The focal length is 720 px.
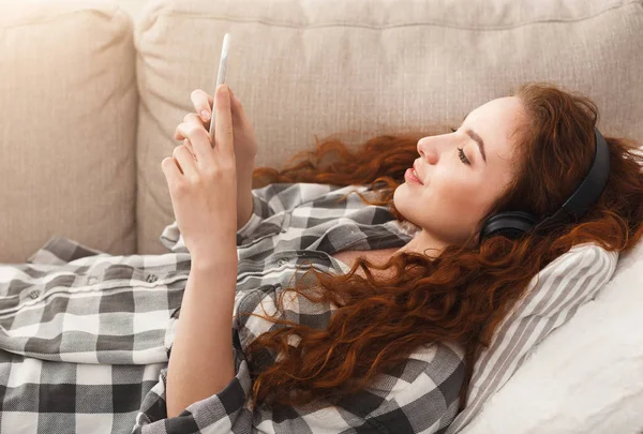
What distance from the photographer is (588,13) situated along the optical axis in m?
1.51

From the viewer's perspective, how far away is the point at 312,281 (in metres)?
1.21

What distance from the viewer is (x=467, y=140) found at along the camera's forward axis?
1.23m

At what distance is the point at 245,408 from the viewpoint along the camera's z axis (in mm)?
1105

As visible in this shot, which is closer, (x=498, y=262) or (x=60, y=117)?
(x=498, y=262)

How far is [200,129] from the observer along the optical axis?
106 centimetres

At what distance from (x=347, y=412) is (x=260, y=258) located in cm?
41

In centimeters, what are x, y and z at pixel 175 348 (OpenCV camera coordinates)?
(-22, 20, 108)

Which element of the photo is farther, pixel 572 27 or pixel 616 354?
pixel 572 27

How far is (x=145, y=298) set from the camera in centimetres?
134

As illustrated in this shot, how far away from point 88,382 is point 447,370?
1.93 feet

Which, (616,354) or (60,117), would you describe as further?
(60,117)

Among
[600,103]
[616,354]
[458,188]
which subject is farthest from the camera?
[600,103]

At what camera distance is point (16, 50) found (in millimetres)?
1474

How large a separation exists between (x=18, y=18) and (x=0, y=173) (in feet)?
1.06

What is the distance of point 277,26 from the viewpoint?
1525mm

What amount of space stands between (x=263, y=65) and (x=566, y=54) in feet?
2.04

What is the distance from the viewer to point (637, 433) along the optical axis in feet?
3.29

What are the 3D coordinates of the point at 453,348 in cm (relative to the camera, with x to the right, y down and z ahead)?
(21, 21, 114)

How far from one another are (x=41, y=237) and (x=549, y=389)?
3.46 feet

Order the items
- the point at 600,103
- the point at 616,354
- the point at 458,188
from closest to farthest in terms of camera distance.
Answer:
the point at 616,354, the point at 458,188, the point at 600,103

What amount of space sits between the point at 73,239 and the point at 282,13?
0.66 metres

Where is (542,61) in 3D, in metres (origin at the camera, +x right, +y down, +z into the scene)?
(0.45, -0.32, 1.47)
